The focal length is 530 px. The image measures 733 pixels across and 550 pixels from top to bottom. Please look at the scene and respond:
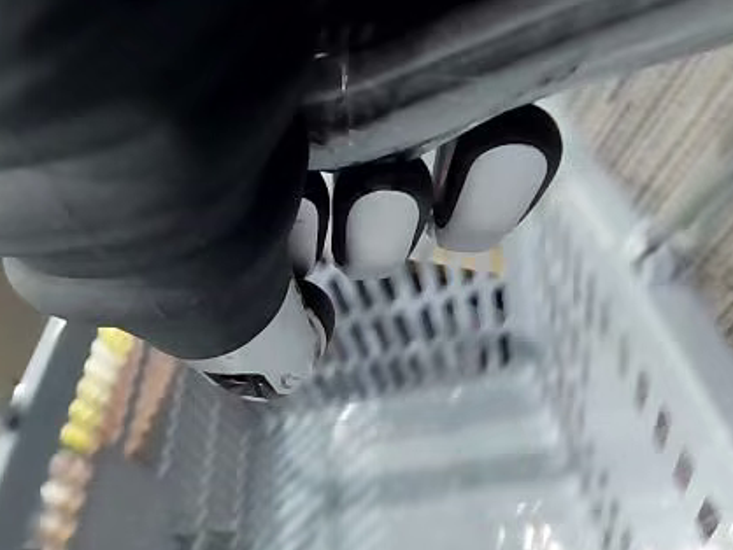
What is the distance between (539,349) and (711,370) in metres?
0.19

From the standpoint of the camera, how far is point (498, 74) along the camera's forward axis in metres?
0.08

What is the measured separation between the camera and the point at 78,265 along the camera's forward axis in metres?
0.06

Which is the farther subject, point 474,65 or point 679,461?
point 679,461

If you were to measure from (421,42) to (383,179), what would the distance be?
0.02m

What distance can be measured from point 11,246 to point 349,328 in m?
0.30

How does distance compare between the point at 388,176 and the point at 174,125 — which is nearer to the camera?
the point at 174,125

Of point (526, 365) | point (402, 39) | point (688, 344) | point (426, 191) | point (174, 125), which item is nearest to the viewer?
point (174, 125)

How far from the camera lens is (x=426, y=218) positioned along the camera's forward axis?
4.25 inches

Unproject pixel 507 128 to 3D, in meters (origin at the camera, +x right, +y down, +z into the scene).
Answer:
(0.023, -0.024, 0.097)

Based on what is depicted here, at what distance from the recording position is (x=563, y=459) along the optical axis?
32.1 centimetres

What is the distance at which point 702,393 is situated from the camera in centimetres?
15.8

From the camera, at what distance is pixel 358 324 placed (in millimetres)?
352

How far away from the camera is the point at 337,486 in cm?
34.3

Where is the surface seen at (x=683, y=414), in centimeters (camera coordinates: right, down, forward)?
(9.1, 4.1, 16.9)

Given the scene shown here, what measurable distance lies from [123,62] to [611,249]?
7.36 inches

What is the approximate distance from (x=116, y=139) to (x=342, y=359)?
32.1 centimetres

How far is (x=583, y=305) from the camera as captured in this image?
259 millimetres

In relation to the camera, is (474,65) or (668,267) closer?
(474,65)

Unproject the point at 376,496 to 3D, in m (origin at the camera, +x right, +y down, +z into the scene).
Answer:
(0.007, 0.144, 0.337)

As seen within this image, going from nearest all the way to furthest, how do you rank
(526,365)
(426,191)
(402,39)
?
(402,39)
(426,191)
(526,365)

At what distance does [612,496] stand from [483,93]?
24.7cm

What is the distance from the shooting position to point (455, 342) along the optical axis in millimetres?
355
